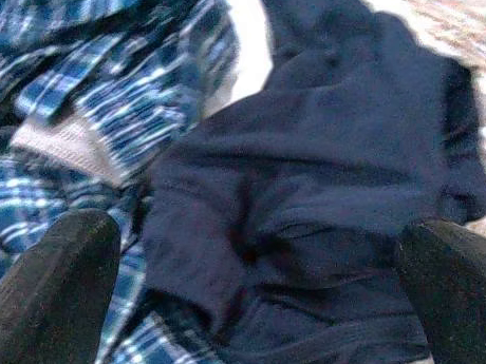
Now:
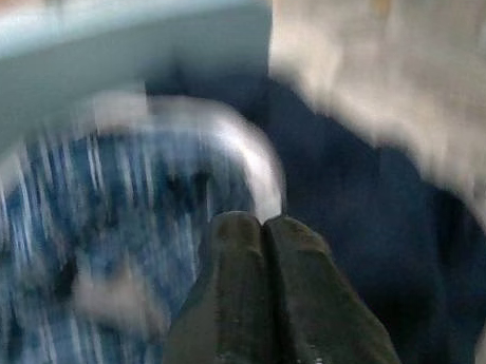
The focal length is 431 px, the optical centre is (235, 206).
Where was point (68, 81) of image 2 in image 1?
out of view
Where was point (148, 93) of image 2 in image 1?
out of view
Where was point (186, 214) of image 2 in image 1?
[160, 42]
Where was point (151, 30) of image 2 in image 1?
out of view
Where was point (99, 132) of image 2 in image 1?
out of view
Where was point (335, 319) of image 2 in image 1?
on the gripper
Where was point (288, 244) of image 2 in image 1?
on the gripper
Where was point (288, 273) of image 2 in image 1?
on the gripper
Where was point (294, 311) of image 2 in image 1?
on the gripper
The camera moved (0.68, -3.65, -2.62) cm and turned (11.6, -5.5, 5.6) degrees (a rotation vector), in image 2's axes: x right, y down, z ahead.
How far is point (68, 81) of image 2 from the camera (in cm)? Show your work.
In image 1: out of view, so can't triangulate
Depth by eye ≈ 36.7 cm
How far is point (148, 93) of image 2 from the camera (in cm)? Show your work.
In image 1: out of view, so can't triangulate
Depth by eye ≈ 38.2 cm
